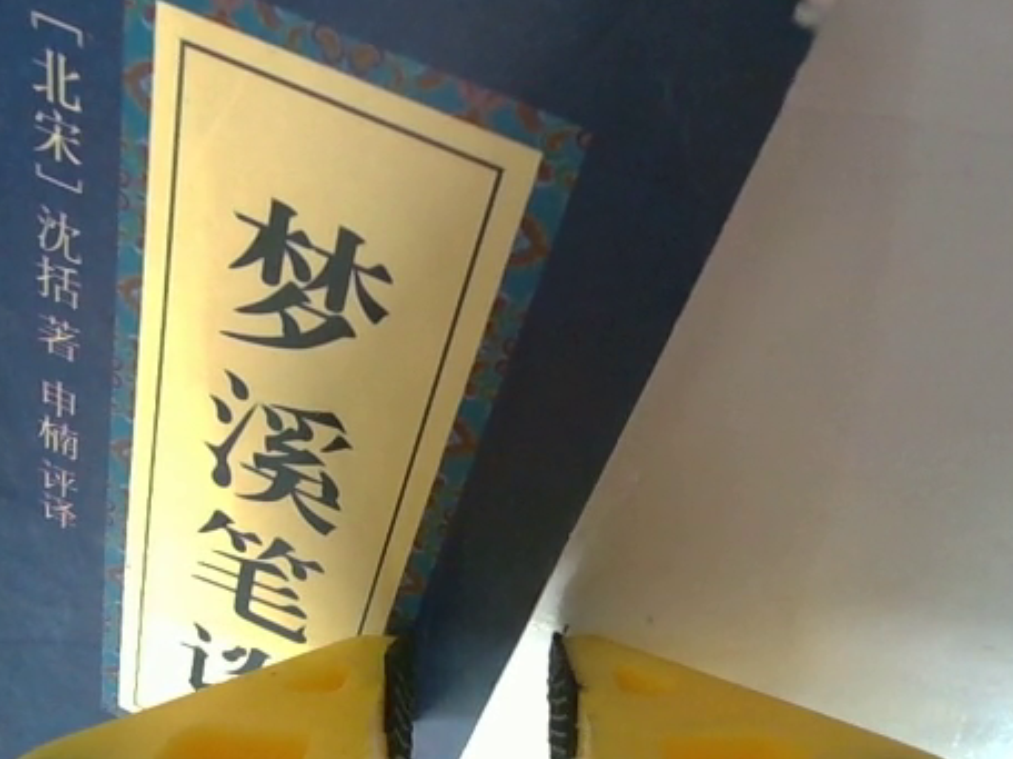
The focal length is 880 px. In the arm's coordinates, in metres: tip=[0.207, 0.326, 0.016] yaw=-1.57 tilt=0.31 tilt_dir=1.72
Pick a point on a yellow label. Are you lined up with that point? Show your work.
Yellow label: at (323, 342)
Where the gripper would land: (488, 663)
Error right in the picture ≈ -0.016 m
Error up in the picture ≈ 0.037 m
Picture right, in the arm's axes = (cos(yaw), sin(yaw)) = (cos(-1.57), sin(-1.57)) = (0.001, -1.000)
Picture up, in the arm's axes = (-sin(yaw), cos(yaw)) = (1.000, 0.001)
Move = error right × picture right + error up × picture up = -0.016 × (0.001, -1.000) + 0.037 × (1.000, 0.001) = (0.037, 0.016) m
Goal = tip + move = (0.207, 0.326) + (0.037, 0.016) = (0.244, 0.342) m
Distance to move = √(0.037² + 0.016²) = 0.040 m
Lined up (within 0.02 m)? 0.040 ≥ 0.02, so no
